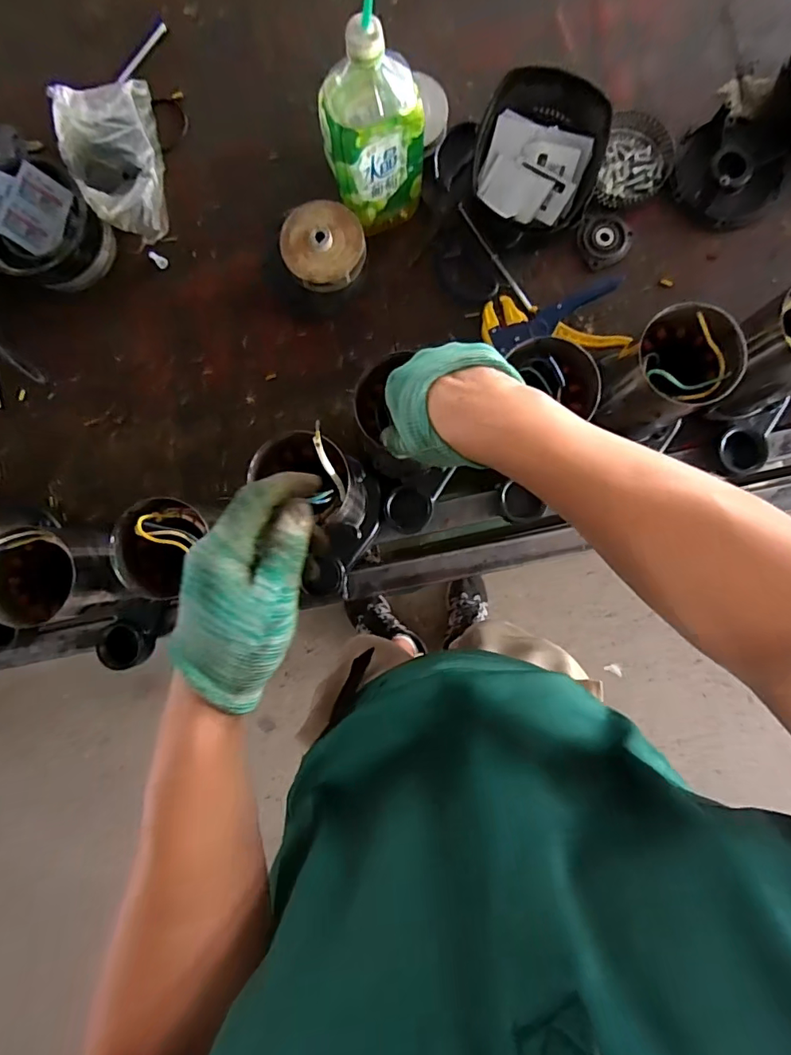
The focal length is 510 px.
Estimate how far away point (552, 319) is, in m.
0.590
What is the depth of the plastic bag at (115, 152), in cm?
61.2
